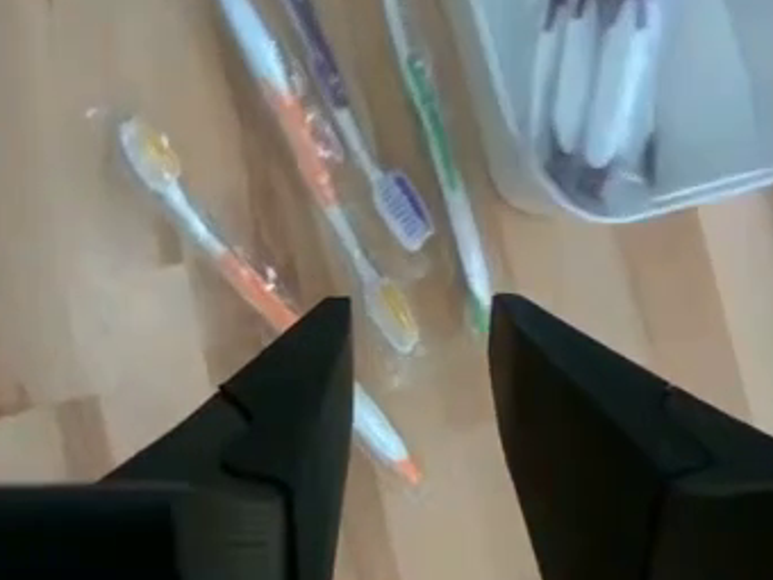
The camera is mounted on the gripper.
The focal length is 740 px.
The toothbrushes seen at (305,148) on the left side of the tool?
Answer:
Yes
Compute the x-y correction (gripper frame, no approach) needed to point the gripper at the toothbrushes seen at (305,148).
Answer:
Left 3.6 cm / down 2.9 cm
